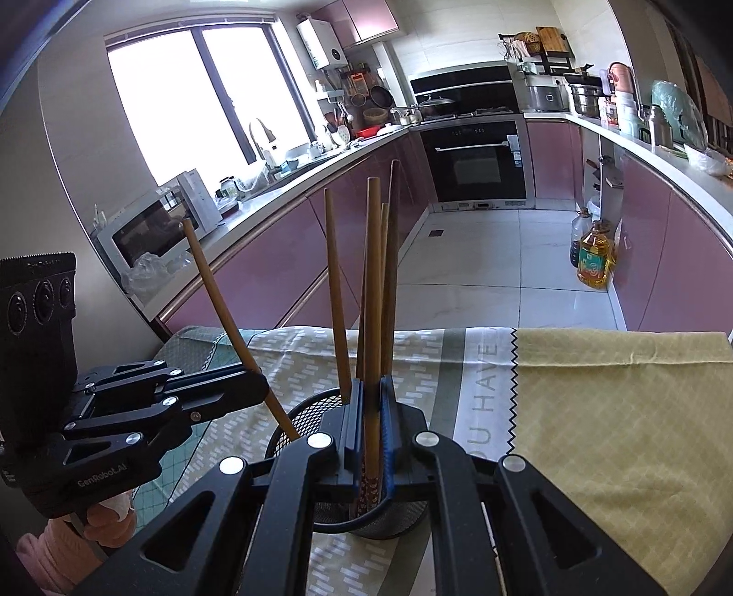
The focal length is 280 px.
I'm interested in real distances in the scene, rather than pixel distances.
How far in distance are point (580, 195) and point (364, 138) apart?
5.563 feet

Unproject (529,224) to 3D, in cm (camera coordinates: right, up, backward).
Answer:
(118.6, 67.6, -173.7)

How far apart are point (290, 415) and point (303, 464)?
11.0cm

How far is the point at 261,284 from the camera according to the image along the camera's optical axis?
888 mm

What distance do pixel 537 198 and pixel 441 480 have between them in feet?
7.839

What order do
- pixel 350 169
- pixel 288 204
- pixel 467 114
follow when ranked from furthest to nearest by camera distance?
pixel 467 114 > pixel 350 169 > pixel 288 204

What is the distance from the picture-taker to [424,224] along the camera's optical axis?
2.203 metres

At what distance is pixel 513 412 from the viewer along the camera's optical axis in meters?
0.205

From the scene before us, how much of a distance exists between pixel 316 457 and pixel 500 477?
0.053 m

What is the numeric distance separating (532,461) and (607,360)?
0.125 metres

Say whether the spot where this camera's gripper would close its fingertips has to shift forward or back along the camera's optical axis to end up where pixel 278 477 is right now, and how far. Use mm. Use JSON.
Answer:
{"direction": "back", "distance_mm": 66}

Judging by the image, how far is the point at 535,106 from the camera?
140.6cm

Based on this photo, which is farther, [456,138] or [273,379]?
[456,138]

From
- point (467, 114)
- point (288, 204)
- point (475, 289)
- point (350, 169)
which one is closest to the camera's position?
point (288, 204)

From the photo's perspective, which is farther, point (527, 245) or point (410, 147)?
point (410, 147)

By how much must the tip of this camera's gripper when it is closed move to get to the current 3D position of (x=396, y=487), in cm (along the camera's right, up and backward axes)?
(0.7, -1.0, 6.2)

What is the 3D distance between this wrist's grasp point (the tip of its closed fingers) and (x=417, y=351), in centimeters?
15.8

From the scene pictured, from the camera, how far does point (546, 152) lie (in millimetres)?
1489

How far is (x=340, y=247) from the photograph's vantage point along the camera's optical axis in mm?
1262

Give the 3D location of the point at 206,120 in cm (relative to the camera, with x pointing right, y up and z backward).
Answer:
(-94.9, 115.9, -115.4)

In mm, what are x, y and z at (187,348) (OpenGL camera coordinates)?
(-345, -60, -457)

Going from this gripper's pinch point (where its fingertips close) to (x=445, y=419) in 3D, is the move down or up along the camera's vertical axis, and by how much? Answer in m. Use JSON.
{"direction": "down", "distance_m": 0.052}

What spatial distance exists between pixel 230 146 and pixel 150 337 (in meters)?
1.431

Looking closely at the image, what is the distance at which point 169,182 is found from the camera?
0.666m

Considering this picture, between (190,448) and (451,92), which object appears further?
(451,92)

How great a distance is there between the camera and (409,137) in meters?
1.884

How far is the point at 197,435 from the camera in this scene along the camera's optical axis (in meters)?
0.299
